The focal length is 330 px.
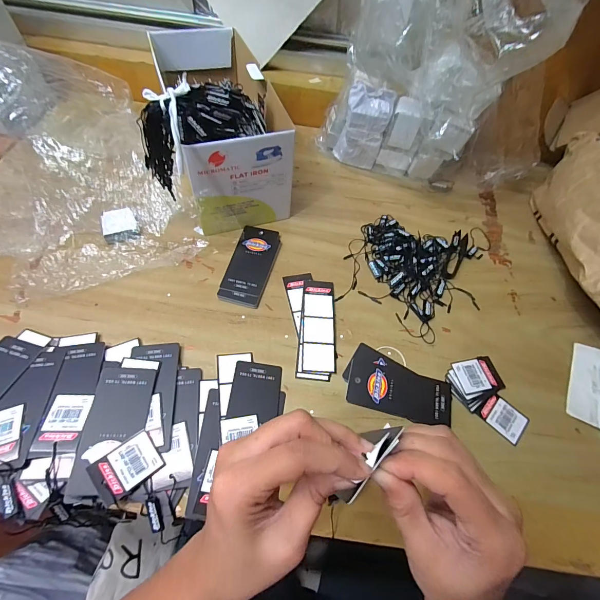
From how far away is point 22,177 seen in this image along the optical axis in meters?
0.460

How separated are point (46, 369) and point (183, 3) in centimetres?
59.3

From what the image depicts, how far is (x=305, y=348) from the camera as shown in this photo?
0.367m

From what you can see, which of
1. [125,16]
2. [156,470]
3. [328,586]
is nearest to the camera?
[156,470]

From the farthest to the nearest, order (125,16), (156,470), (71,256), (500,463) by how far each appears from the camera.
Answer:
1. (125,16)
2. (71,256)
3. (500,463)
4. (156,470)

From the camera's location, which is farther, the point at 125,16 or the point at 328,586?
the point at 125,16

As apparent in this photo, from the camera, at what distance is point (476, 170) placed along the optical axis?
0.569 meters

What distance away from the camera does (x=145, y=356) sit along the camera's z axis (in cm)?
34.3

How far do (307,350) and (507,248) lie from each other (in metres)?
0.343

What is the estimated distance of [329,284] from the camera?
0.419m

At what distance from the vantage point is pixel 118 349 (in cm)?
34.8

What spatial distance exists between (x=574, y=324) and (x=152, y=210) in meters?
0.560

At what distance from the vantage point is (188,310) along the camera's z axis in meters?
0.387

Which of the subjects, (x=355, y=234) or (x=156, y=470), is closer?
(x=156, y=470)

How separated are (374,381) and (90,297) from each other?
339 millimetres

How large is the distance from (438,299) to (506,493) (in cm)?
21.5

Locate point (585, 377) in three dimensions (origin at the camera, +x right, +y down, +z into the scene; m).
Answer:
(0.326, 0.088, 0.374)

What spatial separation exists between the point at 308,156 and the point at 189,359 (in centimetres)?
39.1

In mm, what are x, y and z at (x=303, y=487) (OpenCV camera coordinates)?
(2, 98, 171)

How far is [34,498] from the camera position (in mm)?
265

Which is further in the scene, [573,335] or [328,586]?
[328,586]

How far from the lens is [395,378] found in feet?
1.169

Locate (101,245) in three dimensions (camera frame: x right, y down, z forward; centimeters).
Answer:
(-25.3, -6.9, 41.7)
